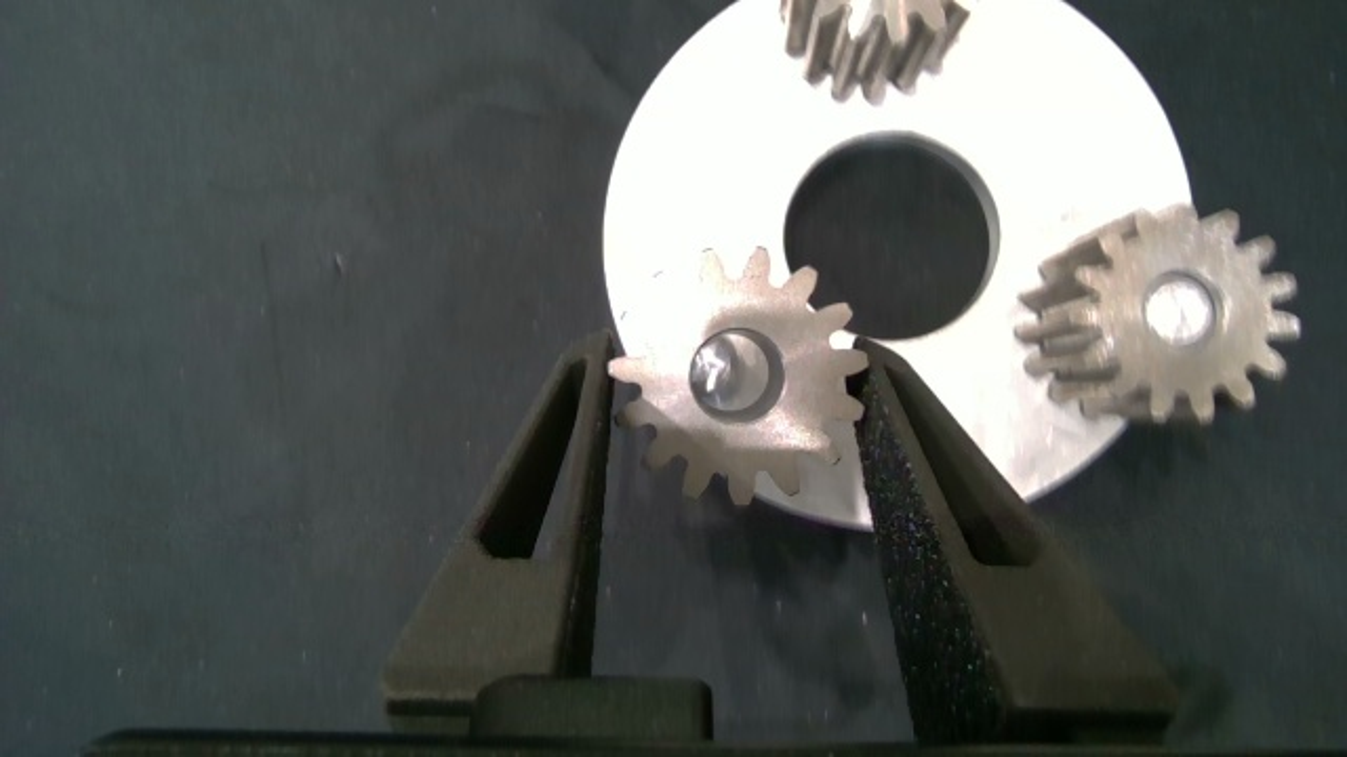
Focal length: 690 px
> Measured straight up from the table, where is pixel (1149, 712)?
Its height is 10.8 cm.
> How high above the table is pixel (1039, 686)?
Its height is 10.6 cm.
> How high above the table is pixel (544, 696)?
It's 11.3 cm up.
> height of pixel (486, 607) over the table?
Its height is 10.5 cm.
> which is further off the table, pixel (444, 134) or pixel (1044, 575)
It's pixel (1044, 575).
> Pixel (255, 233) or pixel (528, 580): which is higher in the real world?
It's pixel (528, 580).
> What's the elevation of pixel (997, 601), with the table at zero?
Its height is 9.9 cm.
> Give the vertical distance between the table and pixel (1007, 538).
Its height is 8.9 cm.
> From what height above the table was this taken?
The camera is at 17.5 cm.
